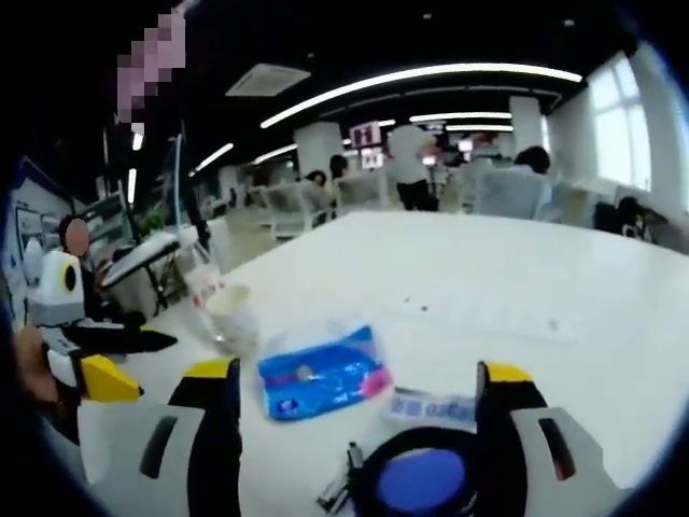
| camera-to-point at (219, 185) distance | 4489 mm |
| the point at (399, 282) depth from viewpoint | 394 mm |
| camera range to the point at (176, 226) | 415 mm |
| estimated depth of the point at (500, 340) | 227 mm |
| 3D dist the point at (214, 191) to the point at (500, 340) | 5808 mm |
